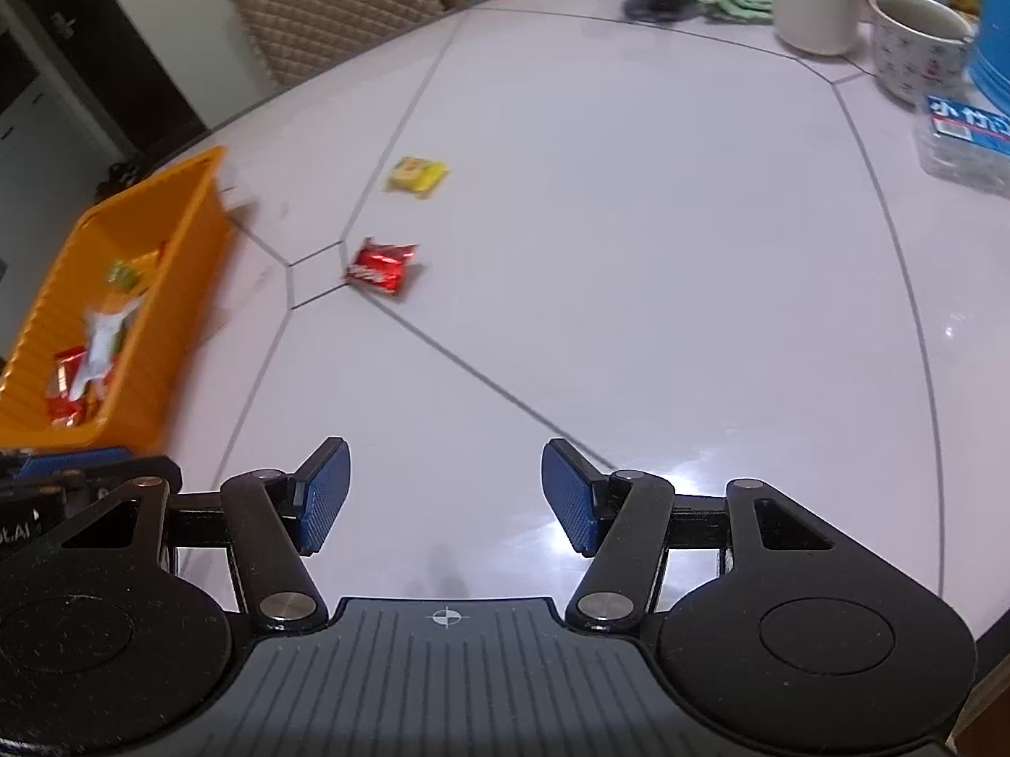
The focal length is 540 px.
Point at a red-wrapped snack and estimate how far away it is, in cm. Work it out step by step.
Location: (380, 265)
Opposite edges: (371, 286), (386, 245)
Size in pixels = √((386 − 371)² + (286 − 245)²) = 44 px
Actual size ≈ 2.8 cm
Distance = focal length × actual size / size in pixels = 540 × 2.8 / 44 = 34.4 cm
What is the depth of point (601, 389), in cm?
25.0
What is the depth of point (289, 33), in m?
1.052
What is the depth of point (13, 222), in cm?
183.4
